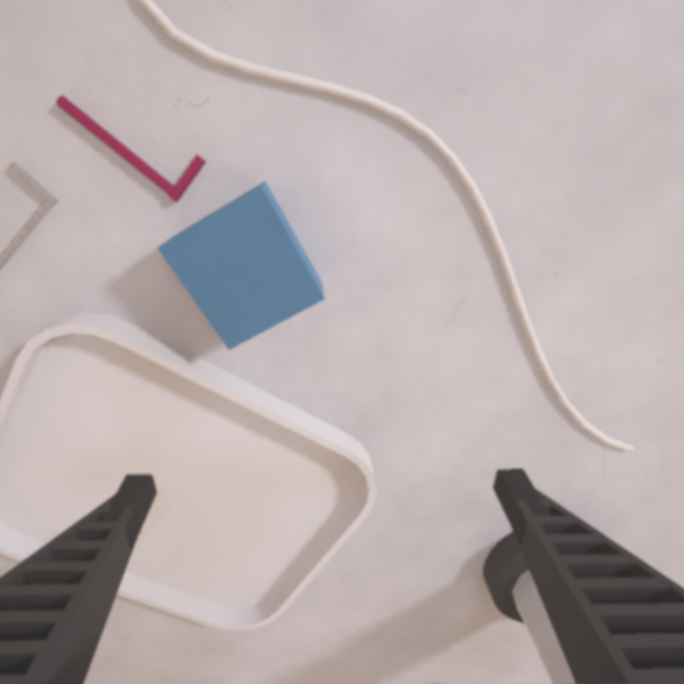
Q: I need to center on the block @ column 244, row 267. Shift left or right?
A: left
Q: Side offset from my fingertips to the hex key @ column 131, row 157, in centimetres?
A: 8.8 to the left
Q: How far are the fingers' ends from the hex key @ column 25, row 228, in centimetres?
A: 19.2
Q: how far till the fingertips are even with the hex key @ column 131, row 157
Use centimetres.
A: 11.9
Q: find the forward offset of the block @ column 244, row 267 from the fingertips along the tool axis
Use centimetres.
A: 9.5
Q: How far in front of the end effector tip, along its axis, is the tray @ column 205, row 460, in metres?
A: 0.114
